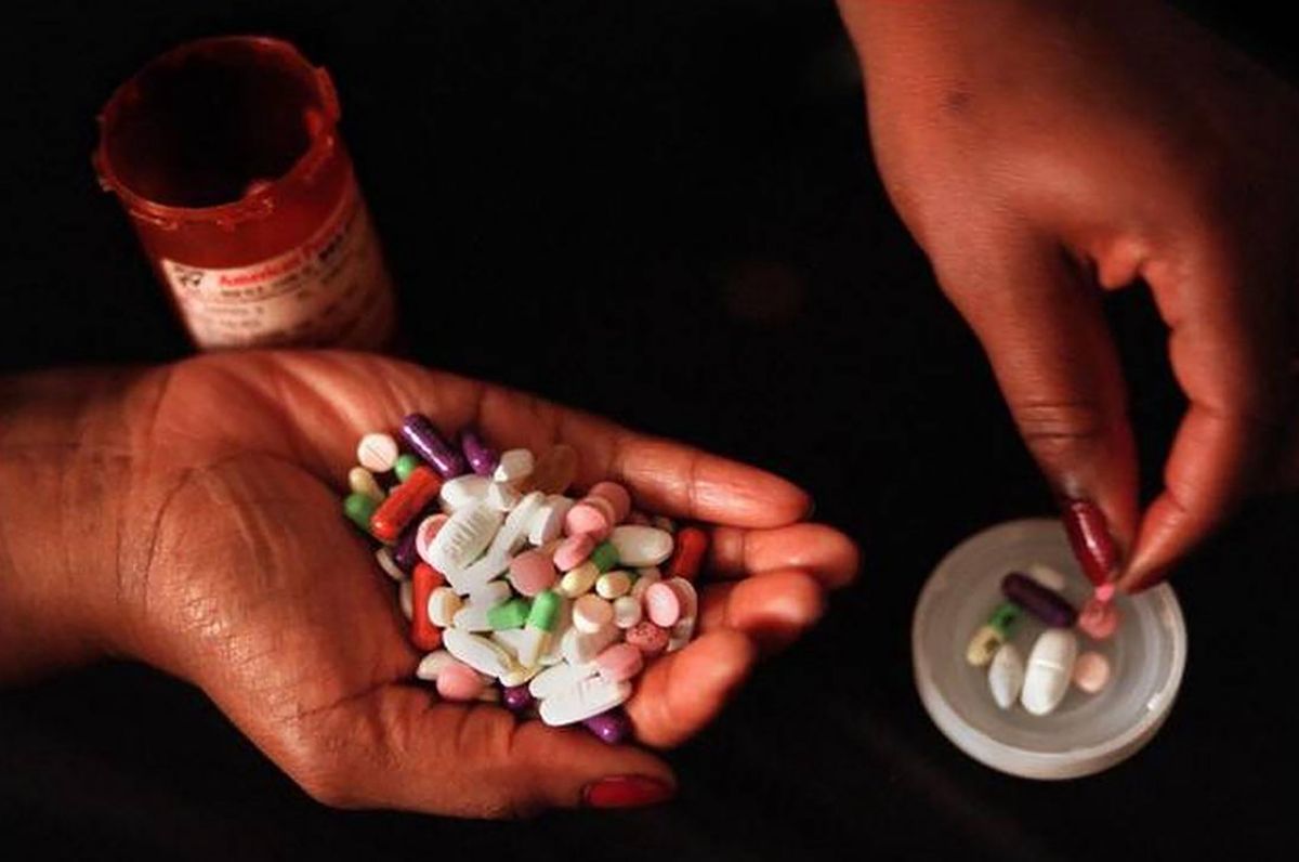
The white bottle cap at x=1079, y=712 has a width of 46 millimeters.
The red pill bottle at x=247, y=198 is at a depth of 596 millimeters.
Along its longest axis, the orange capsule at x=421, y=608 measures 18 millimeters.
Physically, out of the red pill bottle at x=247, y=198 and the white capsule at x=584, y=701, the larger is the red pill bottle.
